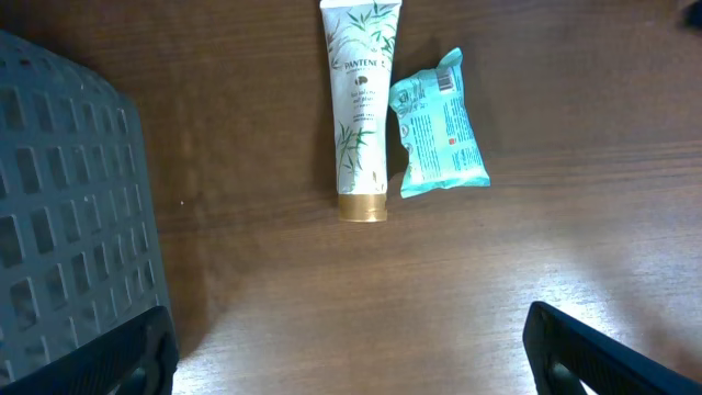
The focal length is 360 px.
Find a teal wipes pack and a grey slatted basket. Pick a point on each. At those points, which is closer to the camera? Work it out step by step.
Teal wipes pack: at (428, 103), depth: about 33.1 cm
Grey slatted basket: at (81, 264), depth: about 24.3 cm
Depths: 24.3 < 33.1
Closer to the camera: grey slatted basket
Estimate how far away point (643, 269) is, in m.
0.39
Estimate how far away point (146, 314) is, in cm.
8.5
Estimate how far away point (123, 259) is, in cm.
30.1
